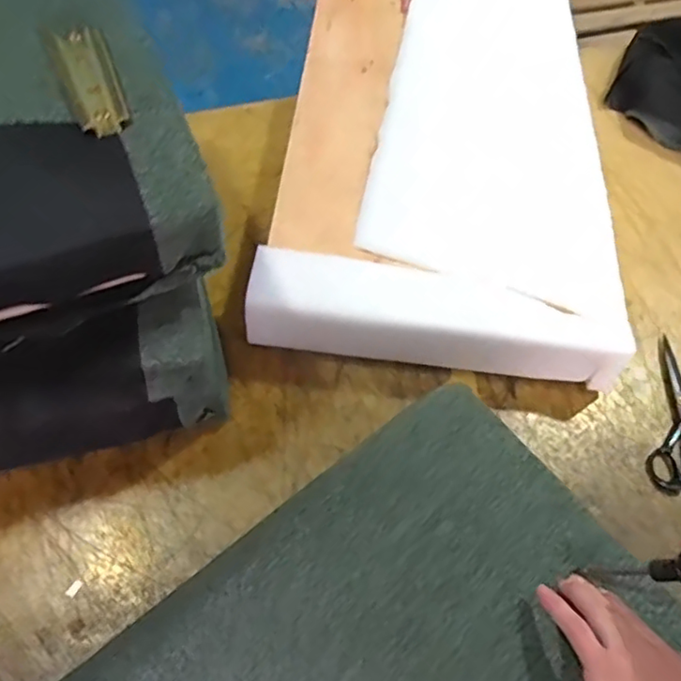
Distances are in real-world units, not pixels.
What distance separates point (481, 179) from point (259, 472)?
1.579ft

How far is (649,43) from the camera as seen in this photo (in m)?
1.078

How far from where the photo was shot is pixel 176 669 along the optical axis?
19.13 inches

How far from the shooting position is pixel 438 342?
734 millimetres

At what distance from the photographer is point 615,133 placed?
3.381 feet

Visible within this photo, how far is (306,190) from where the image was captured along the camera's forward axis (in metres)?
0.789

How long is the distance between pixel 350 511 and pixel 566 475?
0.993 feet

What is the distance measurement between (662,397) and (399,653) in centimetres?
48.8

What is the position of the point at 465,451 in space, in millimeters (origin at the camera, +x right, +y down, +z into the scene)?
(125, 111, 606)

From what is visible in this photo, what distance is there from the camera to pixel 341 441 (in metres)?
0.721

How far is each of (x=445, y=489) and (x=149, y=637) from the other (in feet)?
0.945

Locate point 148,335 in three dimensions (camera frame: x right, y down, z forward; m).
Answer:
(-0.172, -0.005, 0.547)

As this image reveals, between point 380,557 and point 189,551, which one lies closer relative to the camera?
point 380,557

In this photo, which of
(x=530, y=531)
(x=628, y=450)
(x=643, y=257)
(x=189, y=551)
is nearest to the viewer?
(x=530, y=531)

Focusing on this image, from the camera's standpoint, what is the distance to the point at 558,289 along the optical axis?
0.732 meters

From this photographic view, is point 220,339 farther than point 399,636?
Yes

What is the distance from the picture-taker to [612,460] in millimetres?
724

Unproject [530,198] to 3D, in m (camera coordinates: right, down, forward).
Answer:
(0.248, -0.186, 0.796)

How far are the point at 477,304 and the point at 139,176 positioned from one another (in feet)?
1.347

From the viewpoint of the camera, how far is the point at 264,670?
1.617ft

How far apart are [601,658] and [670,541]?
0.888ft

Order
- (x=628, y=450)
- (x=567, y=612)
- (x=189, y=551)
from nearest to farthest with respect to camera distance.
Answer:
(x=567, y=612) → (x=189, y=551) → (x=628, y=450)

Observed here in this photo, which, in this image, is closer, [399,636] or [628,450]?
[399,636]
